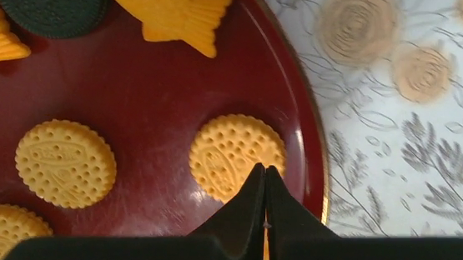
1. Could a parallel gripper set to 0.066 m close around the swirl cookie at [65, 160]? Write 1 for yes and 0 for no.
1
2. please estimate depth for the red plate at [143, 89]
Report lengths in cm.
~17 cm
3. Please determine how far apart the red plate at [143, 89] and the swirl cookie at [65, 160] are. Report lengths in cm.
~5 cm
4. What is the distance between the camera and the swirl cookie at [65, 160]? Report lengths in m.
~0.18 m
